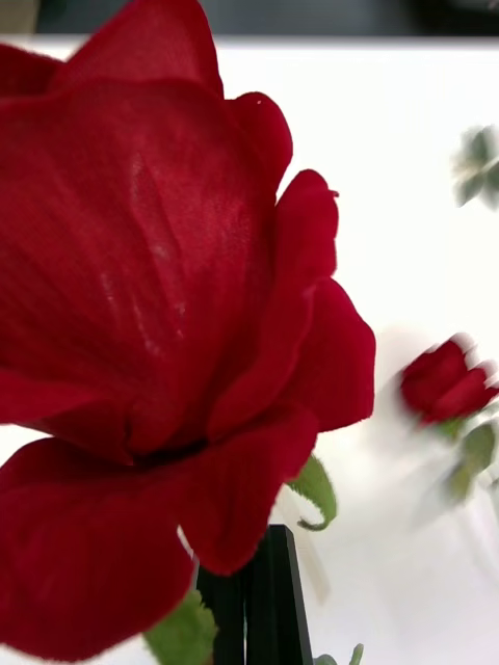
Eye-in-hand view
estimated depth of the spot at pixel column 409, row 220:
46 cm
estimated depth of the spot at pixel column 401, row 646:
35 cm
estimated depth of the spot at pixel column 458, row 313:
46 cm
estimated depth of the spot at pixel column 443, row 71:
54 cm
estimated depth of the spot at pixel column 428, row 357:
38 cm
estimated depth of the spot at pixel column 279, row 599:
8 cm
